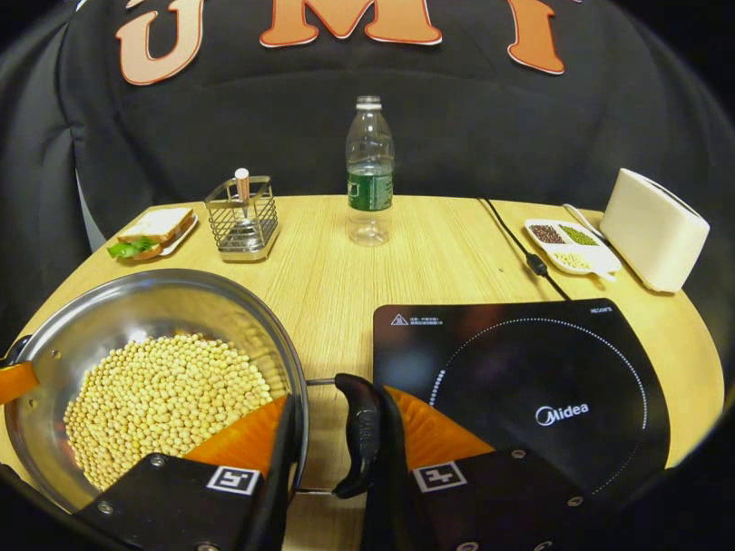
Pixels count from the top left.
The plate at (183,236) to the pot at (154,329), how far? In centimetres, please. Format: JSON Answer: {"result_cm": 29.8}
I need the width of the plastic bottle. In centimetres, please. Format: JSON Answer: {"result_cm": 6.4}
I want the one farther from the camera, the black induction cooktop or the plastic bottle. Format: JSON Answer: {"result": "plastic bottle"}
Depth to the pot, please. In centimetres, please. Format: JSON Answer: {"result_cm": 24.2}
The plastic bottle at (368,171) is how far from the black induction cooktop at (529,388)? In centimetres, please. Format: JSON Answer: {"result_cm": 34.4}
What's the camera depth reading for the plate? In centimetres, please. Format: JSON Answer: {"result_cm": 48.8}
